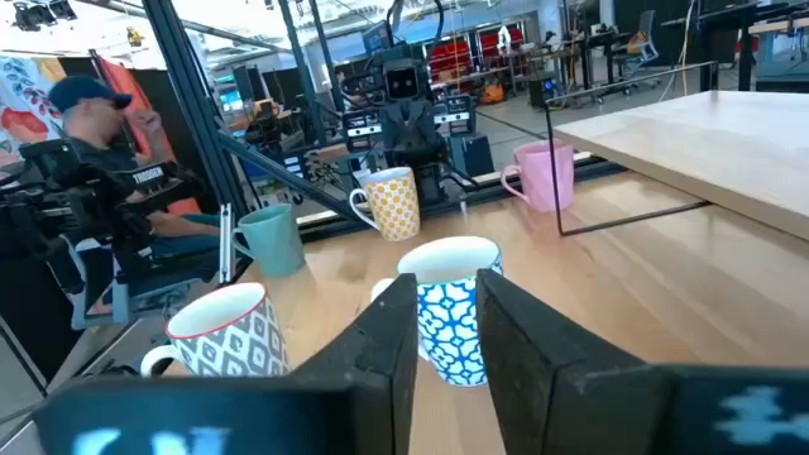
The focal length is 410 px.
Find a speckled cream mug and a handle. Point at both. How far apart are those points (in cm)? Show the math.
Speckled cream mug: at (388, 187), depth ≈ 64.7 cm
Handle: at (367, 219), depth ≈ 70.2 cm
Difference across the image ≈ 6.2 cm
Depth difference = 70.2 - 64.7 = 5.5 cm
Total distance = √(difference across the image² + depth difference²) = √(6.2² + 5.5²) = 8.3 cm
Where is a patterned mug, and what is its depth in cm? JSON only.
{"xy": [248, 349], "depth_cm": 32.9}
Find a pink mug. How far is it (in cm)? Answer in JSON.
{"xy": [532, 153], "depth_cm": 66.9}
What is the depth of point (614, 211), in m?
0.58
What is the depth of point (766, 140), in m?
0.29
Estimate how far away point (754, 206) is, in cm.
21.3
